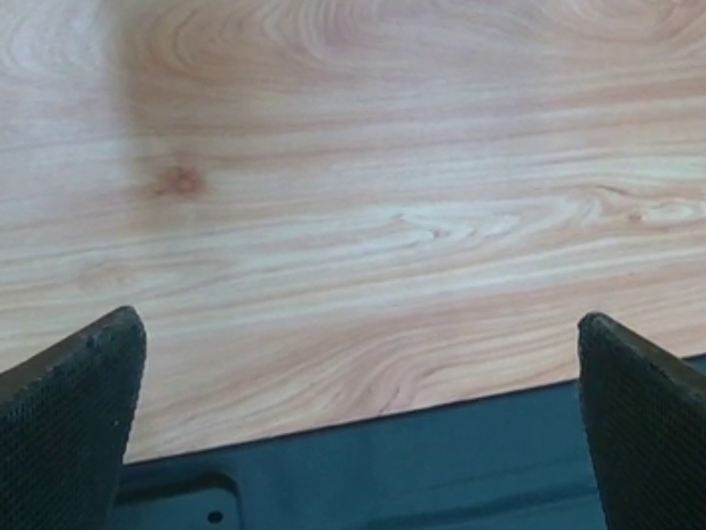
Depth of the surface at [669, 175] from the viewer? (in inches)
Roughly 13 in from the viewpoint.

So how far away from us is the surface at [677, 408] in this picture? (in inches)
Depth: 4 in.

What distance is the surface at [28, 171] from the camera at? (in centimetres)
The surface at [28, 171] sits about 27 cm away.

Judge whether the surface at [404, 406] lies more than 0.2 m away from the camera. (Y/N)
Y

